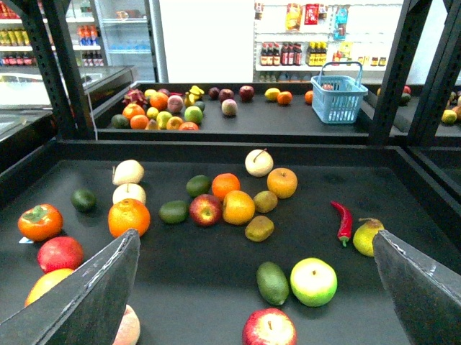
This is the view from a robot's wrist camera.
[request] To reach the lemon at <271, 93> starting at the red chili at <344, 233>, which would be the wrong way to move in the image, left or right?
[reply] right
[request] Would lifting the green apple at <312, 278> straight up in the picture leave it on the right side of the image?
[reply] yes
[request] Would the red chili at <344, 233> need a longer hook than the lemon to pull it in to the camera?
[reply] no
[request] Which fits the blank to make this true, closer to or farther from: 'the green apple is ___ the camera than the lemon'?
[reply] closer to
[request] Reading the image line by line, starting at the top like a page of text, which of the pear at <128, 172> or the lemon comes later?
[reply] the pear
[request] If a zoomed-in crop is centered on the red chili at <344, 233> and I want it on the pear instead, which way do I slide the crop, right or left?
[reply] left
